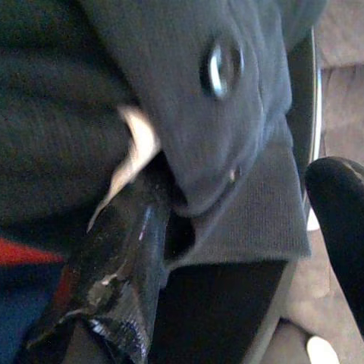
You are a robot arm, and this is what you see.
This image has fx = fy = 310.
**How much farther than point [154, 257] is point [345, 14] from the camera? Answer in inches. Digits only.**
24.4

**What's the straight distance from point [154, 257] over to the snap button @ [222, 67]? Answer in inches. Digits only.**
1.9

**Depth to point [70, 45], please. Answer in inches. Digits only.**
2.6

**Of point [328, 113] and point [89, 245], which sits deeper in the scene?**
point [328, 113]

